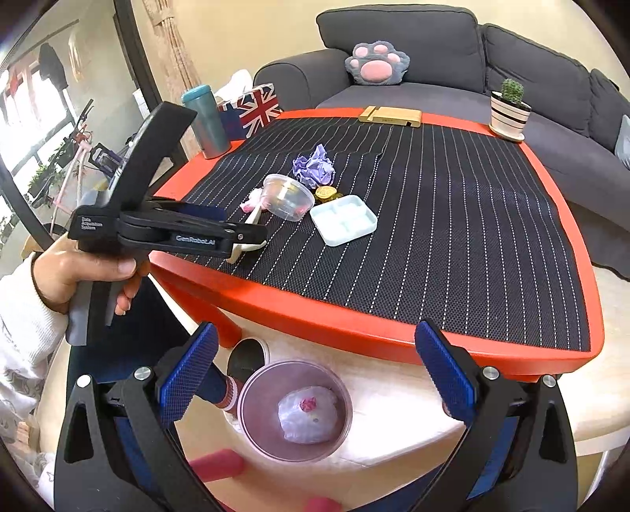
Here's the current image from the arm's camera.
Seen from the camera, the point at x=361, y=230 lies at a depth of 0.229 m.
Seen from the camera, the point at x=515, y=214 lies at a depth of 0.219 m.
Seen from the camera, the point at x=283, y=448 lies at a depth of 0.374 m.
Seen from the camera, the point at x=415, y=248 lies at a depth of 0.216 m.
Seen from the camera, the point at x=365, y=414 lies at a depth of 0.496 m.
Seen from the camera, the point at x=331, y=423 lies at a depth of 0.466 m.
